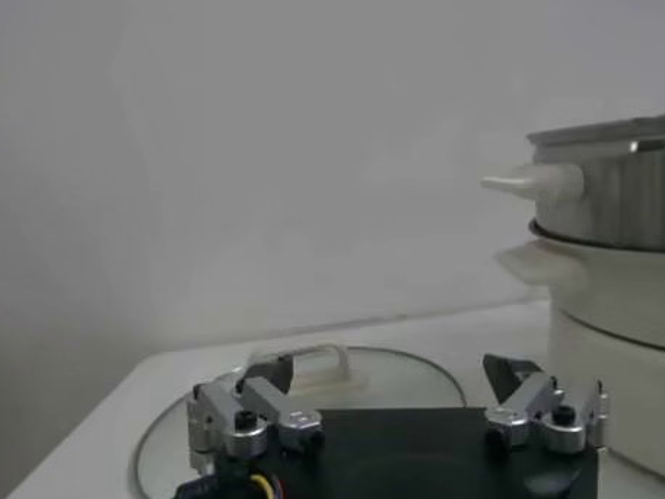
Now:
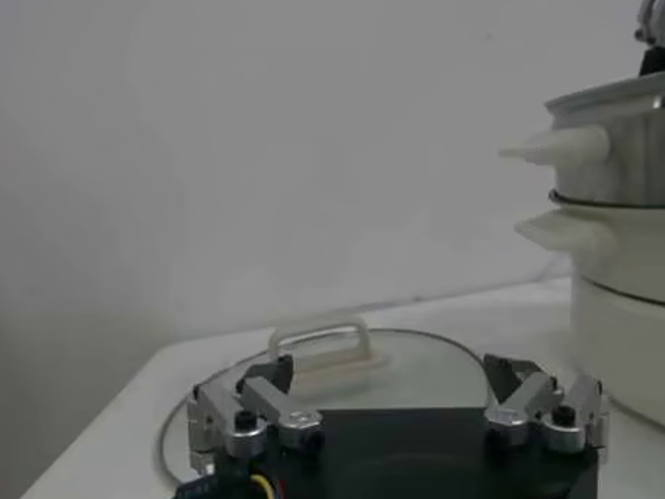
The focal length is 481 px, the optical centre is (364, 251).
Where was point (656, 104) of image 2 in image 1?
[633, 147]
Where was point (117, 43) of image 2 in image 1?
[108, 52]
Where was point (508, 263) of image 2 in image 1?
[492, 283]
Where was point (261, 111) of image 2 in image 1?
[251, 125]
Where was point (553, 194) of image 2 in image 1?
[533, 225]
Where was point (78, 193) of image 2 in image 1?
[63, 200]
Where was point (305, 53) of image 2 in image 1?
[296, 69]
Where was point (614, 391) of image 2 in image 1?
hidden
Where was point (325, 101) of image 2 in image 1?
[315, 117]
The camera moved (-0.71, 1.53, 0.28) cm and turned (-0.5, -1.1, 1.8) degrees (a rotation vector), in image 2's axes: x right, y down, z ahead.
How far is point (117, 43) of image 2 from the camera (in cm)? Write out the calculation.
Same point in image 1: (108, 52)
Lens distortion: small
Without the rotation = (108, 52) rotated by (0.5, 1.1, -1.8) degrees = (113, 57)
Shift in y = 57 − 43 = 14 px
Pixels from centre = 57 − 251 = -194 px
Depth = (focal length × move down − pixels from centre × move ahead) ÷ shift = (481 × 1.53 − (-194) × 0.28) ÷ 14 = (735.93 − (-54.32)) ÷ 14 = 790.25 ÷ 14 = 56.4 cm
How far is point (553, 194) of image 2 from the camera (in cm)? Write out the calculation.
Same point in image 1: (533, 225)
Lens distortion: small
Without the rotation = (533, 225) rotated by (0.5, 1.1, -1.8) degrees = (543, 215)
Shift in y = 215 − 194 = 21 px
Pixels from centre = 215 − 251 = -36 px
Depth = (focal length × move down − pixels from centre × move ahead) ÷ shift = (481 × 1.53 − (-36) × 0.28) ÷ 21 = (735.93 − (-10.08)) ÷ 21 = 746.01 ÷ 21 = 35.5 cm
